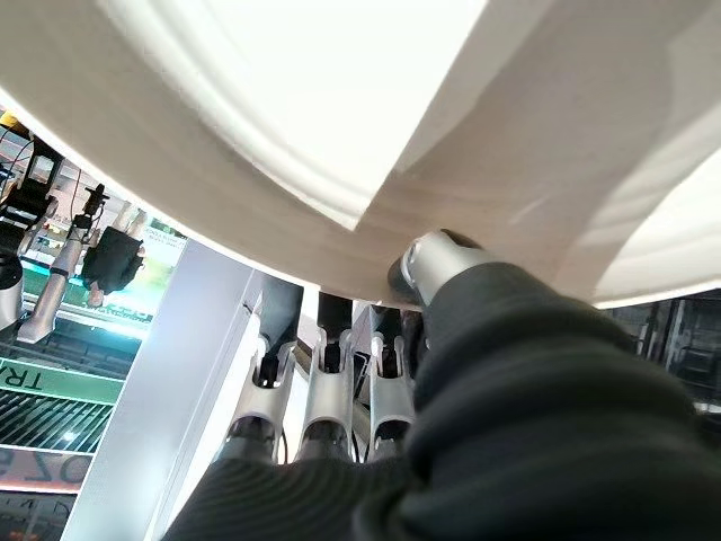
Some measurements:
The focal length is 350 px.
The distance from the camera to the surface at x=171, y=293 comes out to 1.76m.
